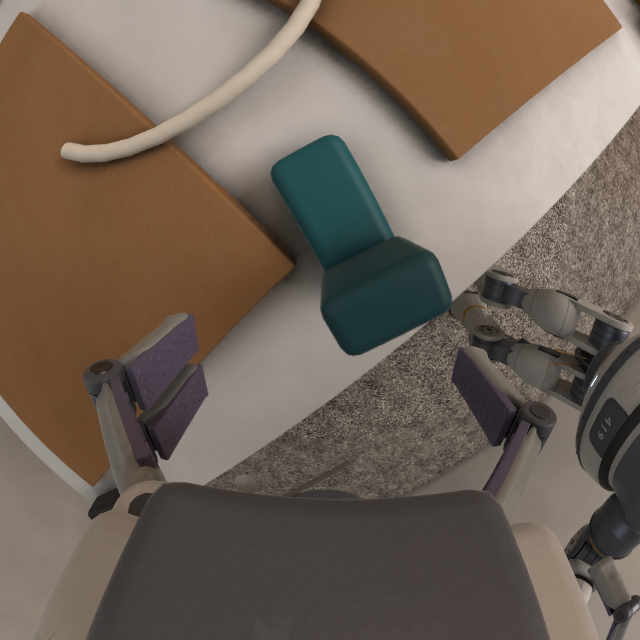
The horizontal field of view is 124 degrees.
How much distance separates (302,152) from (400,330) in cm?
18.1

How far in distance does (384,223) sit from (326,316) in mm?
127

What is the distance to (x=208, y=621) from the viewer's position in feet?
0.033

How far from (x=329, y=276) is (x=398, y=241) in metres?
0.065

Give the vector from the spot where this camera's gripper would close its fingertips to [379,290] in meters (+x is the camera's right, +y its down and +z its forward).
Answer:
(0.034, -0.038, 0.054)

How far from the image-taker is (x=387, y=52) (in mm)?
218

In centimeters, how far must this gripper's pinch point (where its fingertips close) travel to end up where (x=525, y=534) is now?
10.7

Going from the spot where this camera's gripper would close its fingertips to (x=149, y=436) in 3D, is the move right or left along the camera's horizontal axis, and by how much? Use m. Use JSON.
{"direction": "left", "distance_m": 0.071}

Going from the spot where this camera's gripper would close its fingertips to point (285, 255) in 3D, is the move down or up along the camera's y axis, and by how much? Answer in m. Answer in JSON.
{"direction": "up", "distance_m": 0.088}

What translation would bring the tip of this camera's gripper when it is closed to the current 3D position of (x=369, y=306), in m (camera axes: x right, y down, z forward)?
(0.028, -0.028, 0.058)

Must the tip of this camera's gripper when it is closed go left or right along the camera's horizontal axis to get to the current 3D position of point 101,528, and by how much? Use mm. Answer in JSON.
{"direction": "left", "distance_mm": 38}

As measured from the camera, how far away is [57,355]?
0.368 meters

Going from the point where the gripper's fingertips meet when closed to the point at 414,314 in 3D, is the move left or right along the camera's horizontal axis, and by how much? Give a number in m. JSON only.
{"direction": "right", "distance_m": 0.060}

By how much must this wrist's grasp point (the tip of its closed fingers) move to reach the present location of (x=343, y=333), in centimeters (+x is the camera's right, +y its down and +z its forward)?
(1.2, -1.0, 6.6)

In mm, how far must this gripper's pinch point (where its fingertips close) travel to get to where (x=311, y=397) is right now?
297

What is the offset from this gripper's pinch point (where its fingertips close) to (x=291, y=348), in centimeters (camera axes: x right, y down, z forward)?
(-4.1, 1.8, 25.2)

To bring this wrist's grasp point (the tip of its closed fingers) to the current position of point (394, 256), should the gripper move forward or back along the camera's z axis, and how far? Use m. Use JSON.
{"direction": "forward", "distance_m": 0.069}

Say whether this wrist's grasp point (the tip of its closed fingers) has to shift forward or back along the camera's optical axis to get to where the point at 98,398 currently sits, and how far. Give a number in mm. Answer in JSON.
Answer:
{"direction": "back", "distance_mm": 61}

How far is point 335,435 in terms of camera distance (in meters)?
1.412

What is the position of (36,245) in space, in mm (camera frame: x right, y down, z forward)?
(-435, -114, 294)
